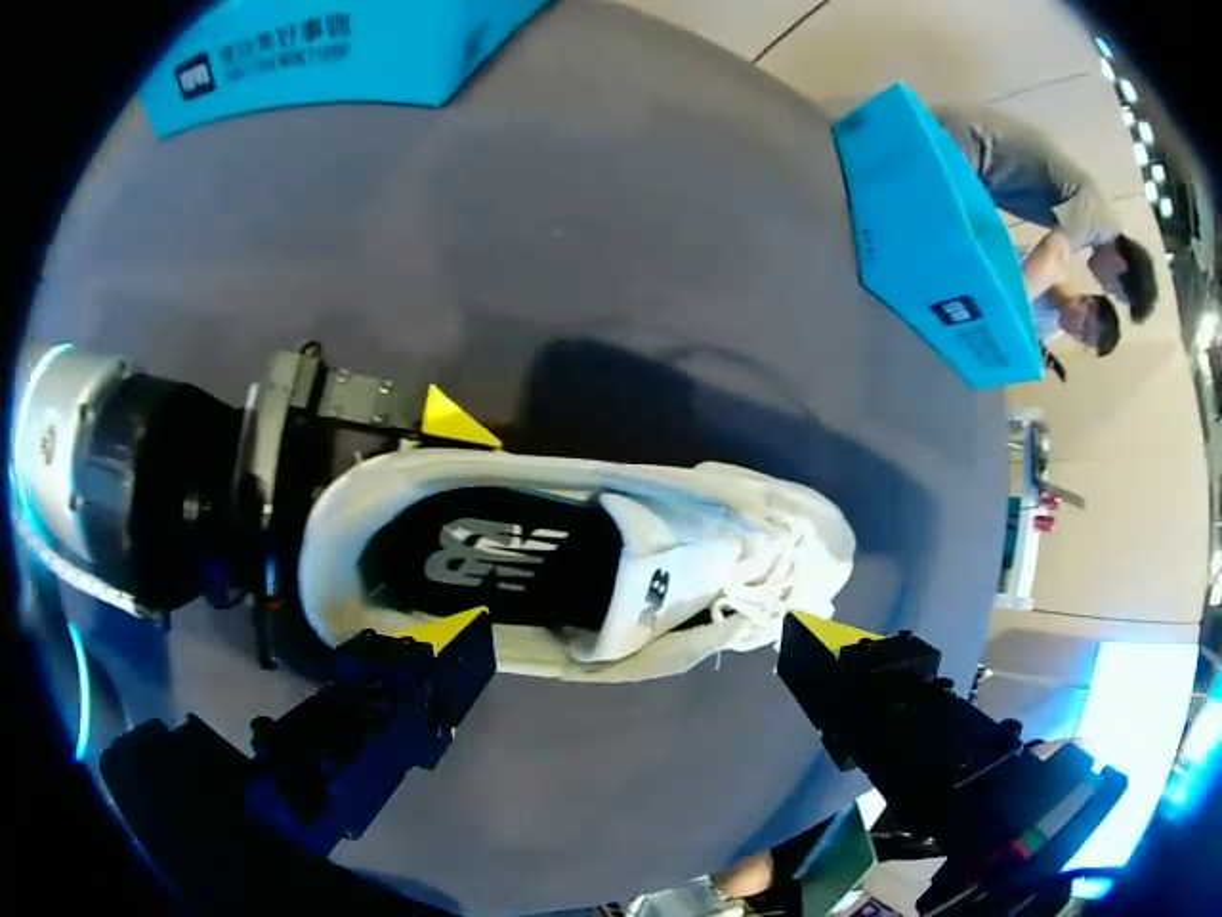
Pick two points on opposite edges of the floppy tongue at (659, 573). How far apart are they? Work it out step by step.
Real span ≈ 4.5 cm
Endpoints: (646, 644), (673, 503)
Span in pixels = √((673 - 646)² + (644 - 503)²) = 144 px
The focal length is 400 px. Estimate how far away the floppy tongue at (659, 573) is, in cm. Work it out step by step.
Distance = focal length × real span / span in pixels = 400 × 4.5 / 144 = 12.5 cm
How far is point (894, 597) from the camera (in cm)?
35.4
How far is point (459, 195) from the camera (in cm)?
18.3
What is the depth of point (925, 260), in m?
0.266
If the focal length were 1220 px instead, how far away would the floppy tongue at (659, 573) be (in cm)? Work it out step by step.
Distance = focal length × real span / span in pixels = 1220 × 4.5 / 144 = 38.1 cm
